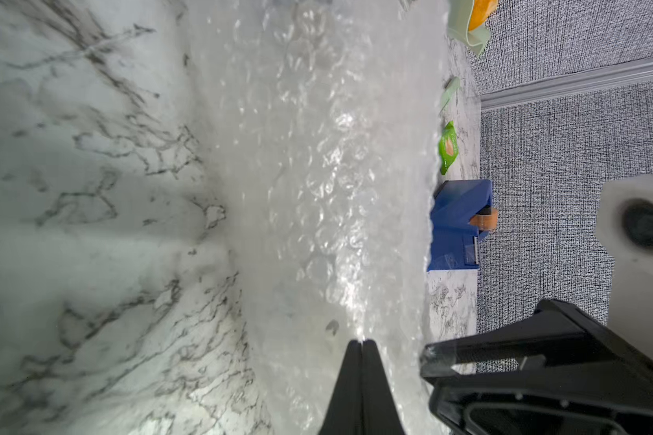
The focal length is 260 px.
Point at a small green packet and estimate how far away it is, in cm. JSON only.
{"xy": [448, 142], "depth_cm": 37.3}
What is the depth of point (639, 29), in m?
0.541
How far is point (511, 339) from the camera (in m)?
0.123
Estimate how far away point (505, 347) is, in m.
0.123
